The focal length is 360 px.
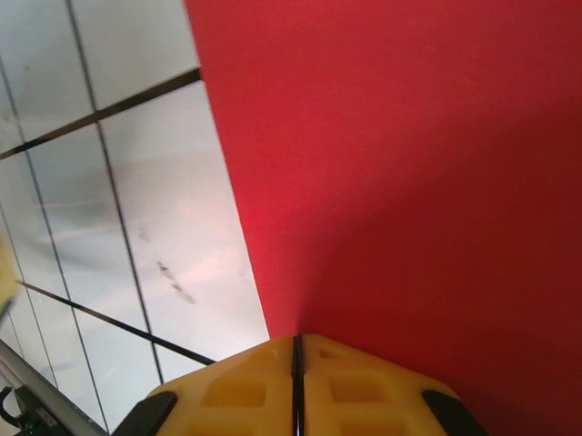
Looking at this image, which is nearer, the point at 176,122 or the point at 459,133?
the point at 459,133

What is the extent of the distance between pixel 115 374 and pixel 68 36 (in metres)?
0.18

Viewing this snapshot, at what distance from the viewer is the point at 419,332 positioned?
0.251 feet

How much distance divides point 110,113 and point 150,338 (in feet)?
0.33

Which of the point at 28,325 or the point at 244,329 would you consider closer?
the point at 244,329

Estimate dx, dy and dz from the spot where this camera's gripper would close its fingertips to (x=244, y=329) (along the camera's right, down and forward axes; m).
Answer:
(-0.018, 0.001, 0.026)

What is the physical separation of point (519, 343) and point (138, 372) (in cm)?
18.1

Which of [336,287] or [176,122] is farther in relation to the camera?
[176,122]

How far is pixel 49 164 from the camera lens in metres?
0.19

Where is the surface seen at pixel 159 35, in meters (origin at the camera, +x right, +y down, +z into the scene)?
(-0.040, -0.057, 0.109)

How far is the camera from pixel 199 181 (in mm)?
114

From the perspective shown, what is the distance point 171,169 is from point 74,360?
215mm

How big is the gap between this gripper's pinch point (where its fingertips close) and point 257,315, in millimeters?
24

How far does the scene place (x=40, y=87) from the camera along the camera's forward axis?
175mm

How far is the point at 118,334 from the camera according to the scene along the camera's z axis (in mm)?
192

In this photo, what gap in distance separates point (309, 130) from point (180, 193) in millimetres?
60

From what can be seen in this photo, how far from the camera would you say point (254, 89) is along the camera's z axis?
0.292 feet

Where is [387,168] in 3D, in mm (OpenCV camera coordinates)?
(20, -11, 72)

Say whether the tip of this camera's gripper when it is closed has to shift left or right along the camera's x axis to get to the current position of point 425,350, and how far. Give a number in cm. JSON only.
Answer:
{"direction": "right", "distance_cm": 2.7}

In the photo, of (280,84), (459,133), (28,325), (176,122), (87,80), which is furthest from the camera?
(28,325)

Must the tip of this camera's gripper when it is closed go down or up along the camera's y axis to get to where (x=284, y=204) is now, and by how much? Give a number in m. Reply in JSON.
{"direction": "up", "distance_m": 0.039}

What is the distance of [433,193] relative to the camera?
68 millimetres

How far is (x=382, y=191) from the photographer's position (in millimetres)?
74

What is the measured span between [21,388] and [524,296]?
527 mm

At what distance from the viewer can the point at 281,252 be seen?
97 millimetres

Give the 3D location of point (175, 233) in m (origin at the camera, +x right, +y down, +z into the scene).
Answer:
(-0.042, 0.004, 0.131)

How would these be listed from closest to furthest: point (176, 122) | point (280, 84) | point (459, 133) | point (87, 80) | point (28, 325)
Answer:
1. point (459, 133)
2. point (280, 84)
3. point (176, 122)
4. point (87, 80)
5. point (28, 325)
